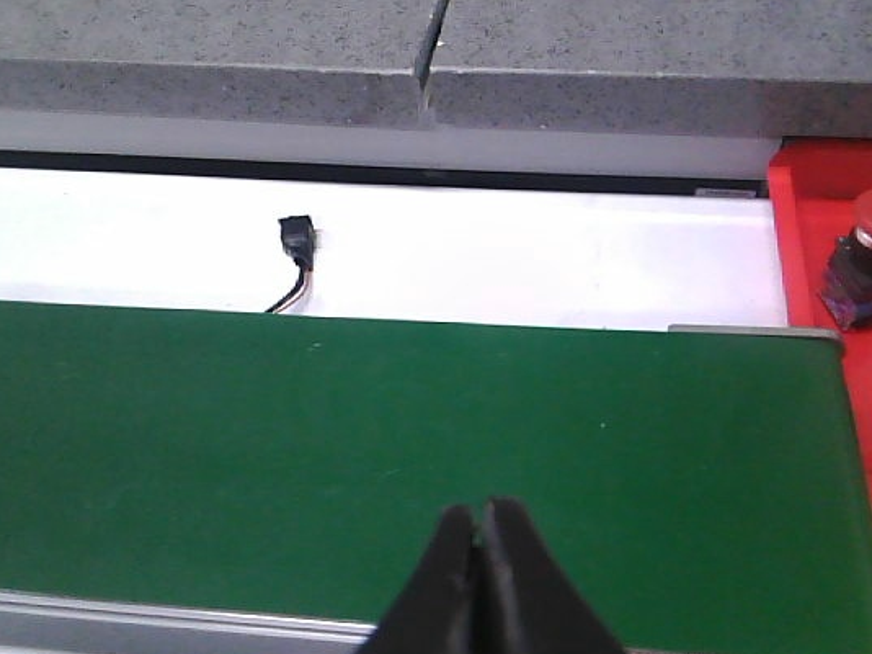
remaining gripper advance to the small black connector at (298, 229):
0.413 m
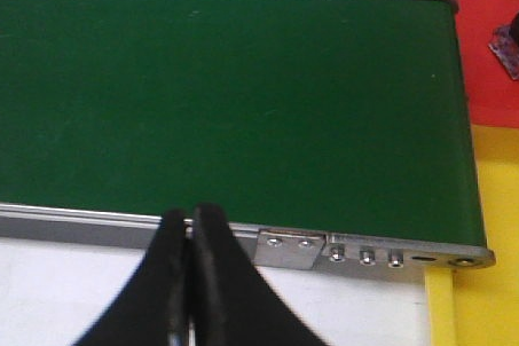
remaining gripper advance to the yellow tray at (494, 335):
0.152 m
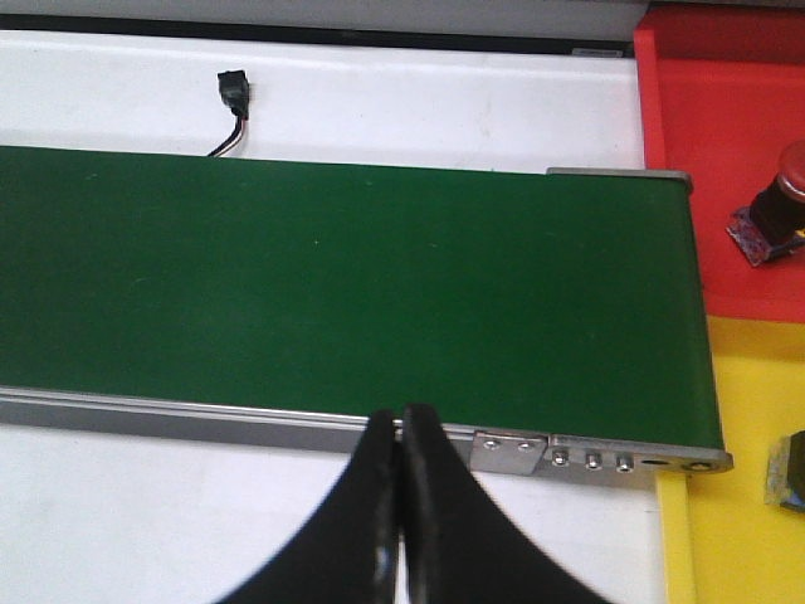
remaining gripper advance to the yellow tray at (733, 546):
0.153 m
